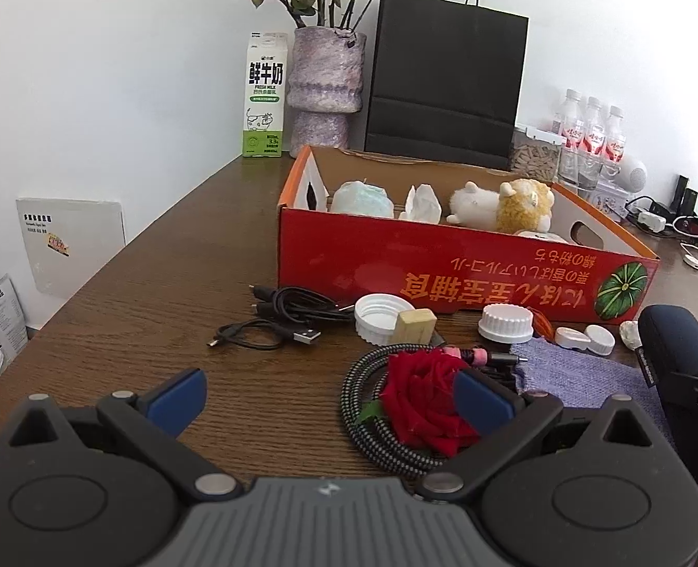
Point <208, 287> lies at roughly 0.29 metres from the camera.
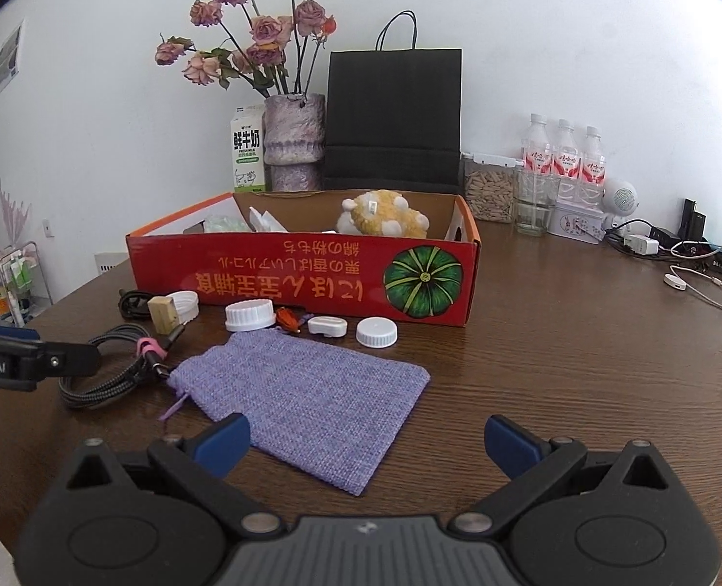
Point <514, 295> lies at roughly 0.34 metres from the camera.
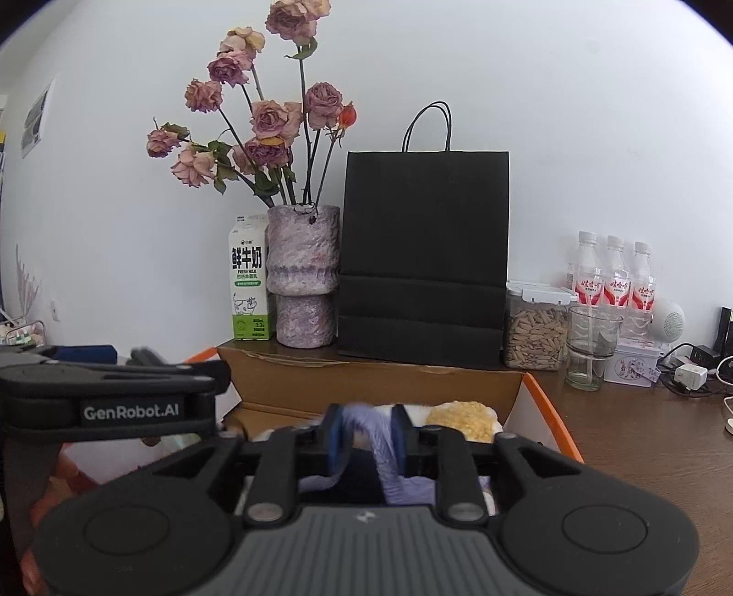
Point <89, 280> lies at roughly 0.88 metres from the camera.
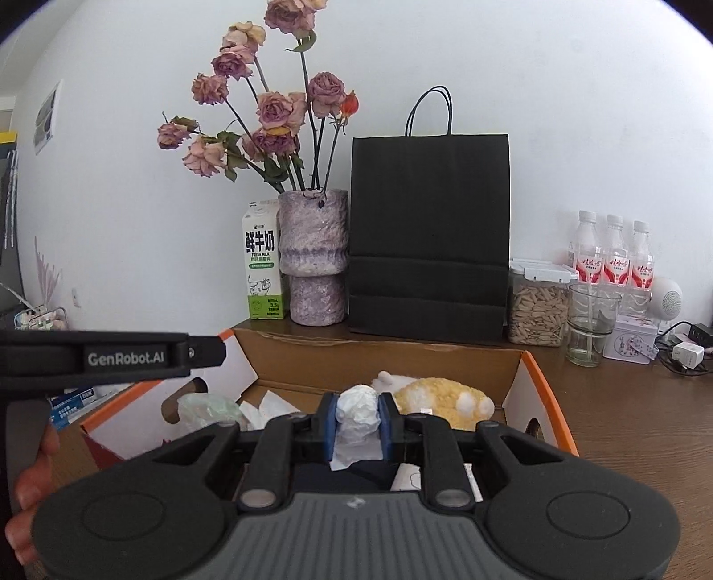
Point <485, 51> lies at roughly 0.43 metres from the camera.
